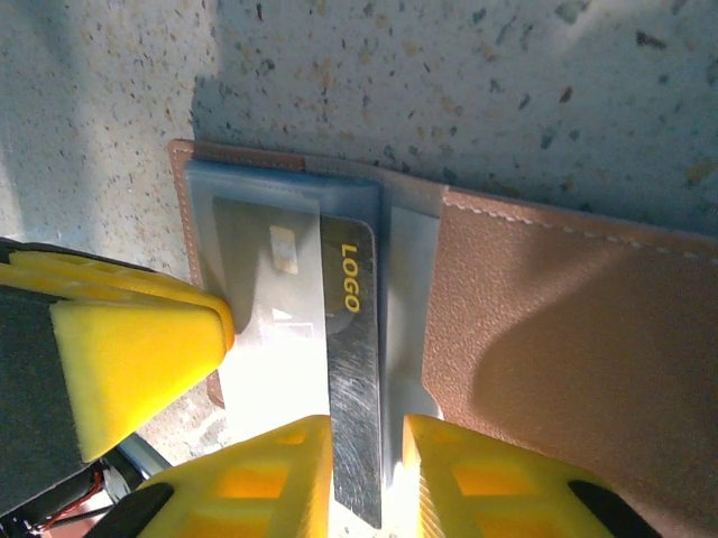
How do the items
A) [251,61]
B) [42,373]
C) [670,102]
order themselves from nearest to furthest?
[670,102]
[42,373]
[251,61]

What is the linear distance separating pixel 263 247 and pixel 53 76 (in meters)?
0.161

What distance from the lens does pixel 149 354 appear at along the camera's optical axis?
0.100 metres

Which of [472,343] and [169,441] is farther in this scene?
[169,441]

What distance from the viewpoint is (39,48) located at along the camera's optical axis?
194mm

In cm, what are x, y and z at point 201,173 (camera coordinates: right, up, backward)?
(-4.4, 2.7, -12.0)

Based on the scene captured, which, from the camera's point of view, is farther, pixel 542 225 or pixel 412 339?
pixel 412 339

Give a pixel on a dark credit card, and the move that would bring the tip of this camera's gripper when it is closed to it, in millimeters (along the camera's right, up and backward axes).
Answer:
(353, 359), offset (-3, 14, -12)

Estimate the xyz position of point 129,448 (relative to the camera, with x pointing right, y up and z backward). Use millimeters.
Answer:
(-178, -136, -336)

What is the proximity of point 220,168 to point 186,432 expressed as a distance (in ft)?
0.576

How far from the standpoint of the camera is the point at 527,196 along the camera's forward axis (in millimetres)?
78

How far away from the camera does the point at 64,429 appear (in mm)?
90

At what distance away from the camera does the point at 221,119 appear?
12.7 cm

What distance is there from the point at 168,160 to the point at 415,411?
0.119 metres

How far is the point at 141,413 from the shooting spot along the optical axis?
0.099 meters

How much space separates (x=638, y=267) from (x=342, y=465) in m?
0.092

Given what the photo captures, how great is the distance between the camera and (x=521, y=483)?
6.6 cm

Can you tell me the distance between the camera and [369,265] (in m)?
0.093
